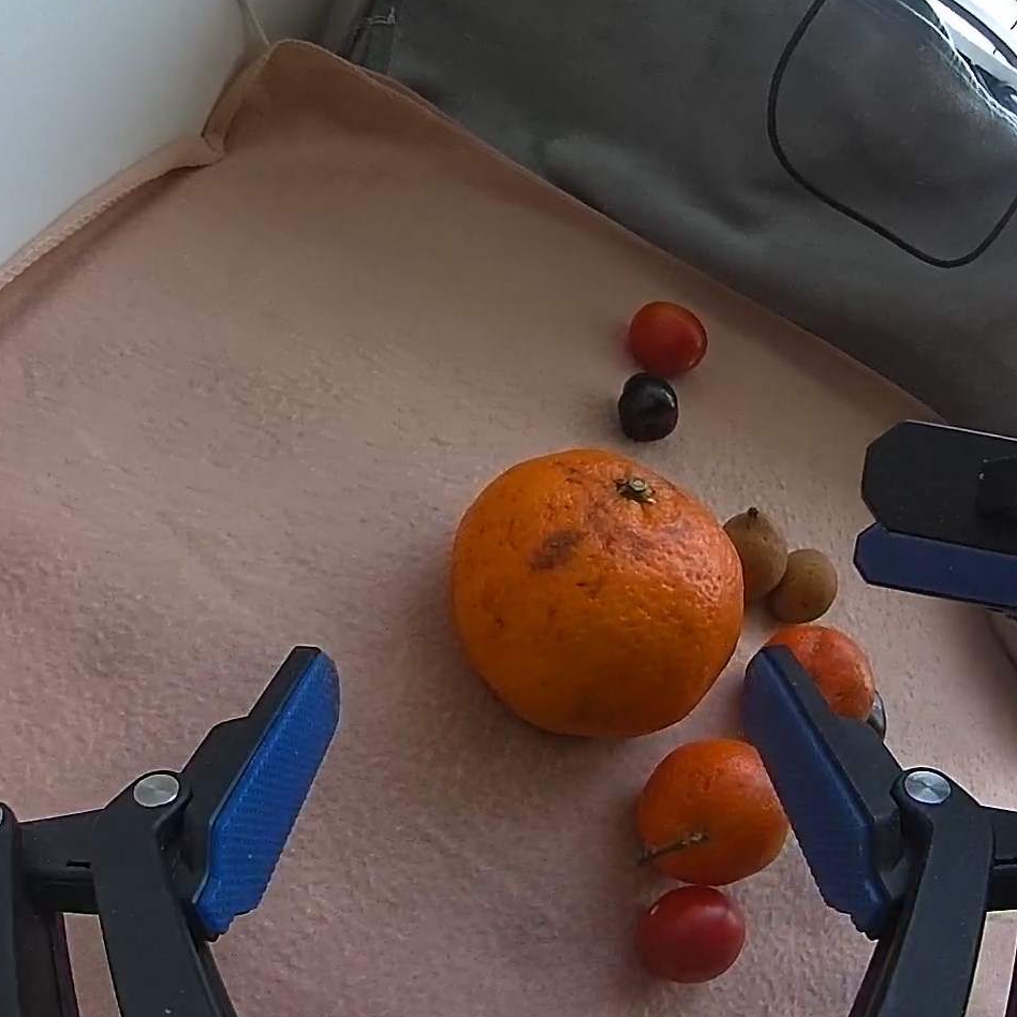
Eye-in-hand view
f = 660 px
The true width of the large orange @ (594,583) is 7 cm.
Of the large orange @ (594,583) and the pink cloth @ (212,438), the more remote from the camera is the pink cloth.
The distance between the camera and the grey blanket @ (600,11) comes out to 25 cm.
